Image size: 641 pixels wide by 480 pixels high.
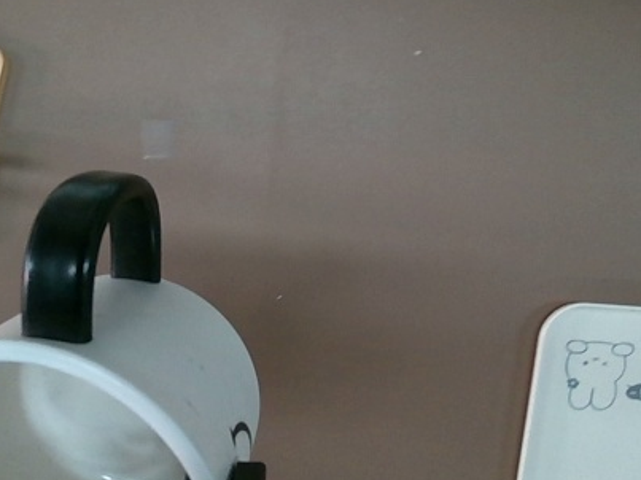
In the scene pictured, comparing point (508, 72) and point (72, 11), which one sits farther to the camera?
point (508, 72)

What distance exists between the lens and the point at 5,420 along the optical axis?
0.176m

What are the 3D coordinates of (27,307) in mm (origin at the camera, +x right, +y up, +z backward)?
(-63, -14, -126)

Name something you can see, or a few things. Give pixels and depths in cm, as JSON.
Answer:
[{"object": "cup", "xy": [46, 466], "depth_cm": 18.9}]

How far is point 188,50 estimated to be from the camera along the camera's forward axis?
1.567 ft

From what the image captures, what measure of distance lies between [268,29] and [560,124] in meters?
0.247

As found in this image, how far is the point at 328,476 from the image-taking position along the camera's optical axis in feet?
1.753

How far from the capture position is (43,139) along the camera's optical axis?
0.473 meters

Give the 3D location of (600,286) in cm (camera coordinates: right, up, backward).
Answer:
(23.5, -4.0, -54.0)

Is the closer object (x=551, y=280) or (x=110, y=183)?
(x=110, y=183)

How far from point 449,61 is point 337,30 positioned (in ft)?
0.299

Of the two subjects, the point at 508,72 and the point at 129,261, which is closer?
the point at 129,261

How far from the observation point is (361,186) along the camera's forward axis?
1.662 ft

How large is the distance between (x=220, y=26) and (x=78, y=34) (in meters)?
0.110

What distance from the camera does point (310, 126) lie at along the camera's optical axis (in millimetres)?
496

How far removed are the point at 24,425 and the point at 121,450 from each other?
3.6 cm

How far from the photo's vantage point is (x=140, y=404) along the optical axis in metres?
0.123

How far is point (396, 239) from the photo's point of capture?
1.690 ft
